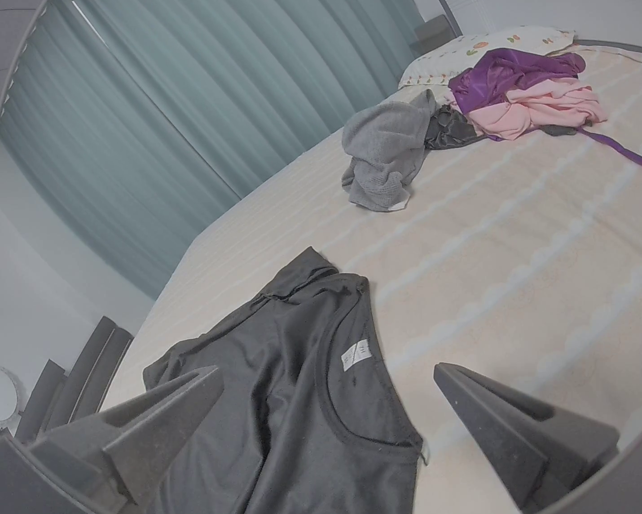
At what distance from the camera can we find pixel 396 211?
1.101ft

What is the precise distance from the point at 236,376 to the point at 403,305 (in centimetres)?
24.0

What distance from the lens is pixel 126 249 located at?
178.0 centimetres

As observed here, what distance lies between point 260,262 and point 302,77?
1.266 m

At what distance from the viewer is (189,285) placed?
0.745 metres

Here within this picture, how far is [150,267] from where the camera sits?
6.329 feet

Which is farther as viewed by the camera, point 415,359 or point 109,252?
point 109,252

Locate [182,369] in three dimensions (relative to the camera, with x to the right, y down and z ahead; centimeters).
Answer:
(-26.7, 21.7, 38.3)

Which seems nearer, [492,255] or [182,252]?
[492,255]

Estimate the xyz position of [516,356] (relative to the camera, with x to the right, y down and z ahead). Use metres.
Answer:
(0.143, 0.073, 0.131)

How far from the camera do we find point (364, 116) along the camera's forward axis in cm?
38.1

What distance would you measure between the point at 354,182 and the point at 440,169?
147 millimetres

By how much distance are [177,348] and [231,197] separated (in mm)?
1382

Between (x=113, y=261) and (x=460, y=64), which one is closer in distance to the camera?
(x=460, y=64)

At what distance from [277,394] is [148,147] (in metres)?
1.832

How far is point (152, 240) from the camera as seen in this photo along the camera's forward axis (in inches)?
69.09

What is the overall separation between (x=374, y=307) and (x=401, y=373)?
0.080 meters

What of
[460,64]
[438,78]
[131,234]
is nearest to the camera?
[460,64]

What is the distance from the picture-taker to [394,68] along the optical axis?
118.2 centimetres

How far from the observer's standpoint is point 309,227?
0.470m

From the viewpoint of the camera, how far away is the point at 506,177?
243 mm

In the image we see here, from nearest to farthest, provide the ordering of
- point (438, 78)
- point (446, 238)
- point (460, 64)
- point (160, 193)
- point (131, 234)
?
point (446, 238)
point (460, 64)
point (438, 78)
point (160, 193)
point (131, 234)

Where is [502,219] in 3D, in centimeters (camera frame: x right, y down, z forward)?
(19.8, -4.1, 21.2)
